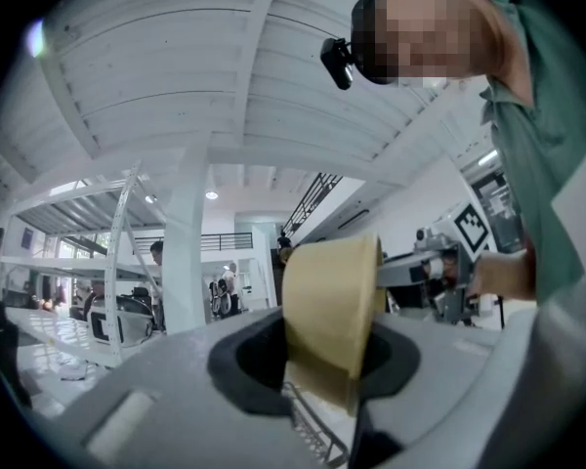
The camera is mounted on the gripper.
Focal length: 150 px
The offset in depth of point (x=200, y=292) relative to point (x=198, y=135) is -24 cm.
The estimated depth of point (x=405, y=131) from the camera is 142 cm.
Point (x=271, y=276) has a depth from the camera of 296 cm.
